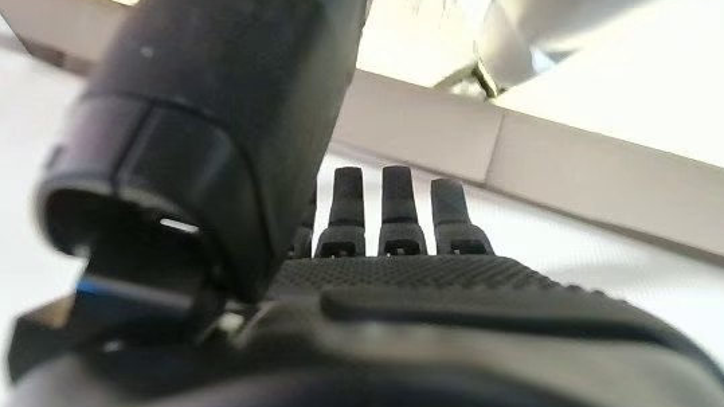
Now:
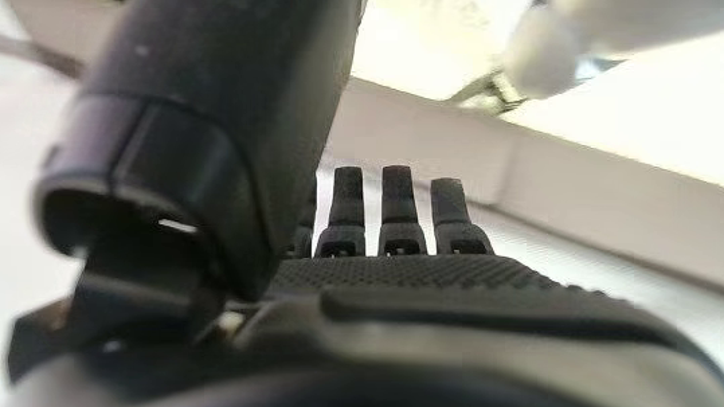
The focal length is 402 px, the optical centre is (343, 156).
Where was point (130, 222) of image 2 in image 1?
on the gripper
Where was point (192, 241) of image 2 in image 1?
on the gripper
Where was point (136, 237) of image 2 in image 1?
on the gripper
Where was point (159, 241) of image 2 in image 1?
on the gripper
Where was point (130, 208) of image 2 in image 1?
on the gripper
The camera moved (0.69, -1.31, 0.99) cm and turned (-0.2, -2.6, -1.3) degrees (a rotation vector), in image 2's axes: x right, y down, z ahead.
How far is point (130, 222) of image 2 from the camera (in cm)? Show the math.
Same point in image 1: it moves with the camera, so can't triangulate
Depth ≈ 5.3 cm
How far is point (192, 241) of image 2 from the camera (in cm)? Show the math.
Same point in image 1: it moves with the camera, so can't triangulate
Depth ≈ 5.4 cm
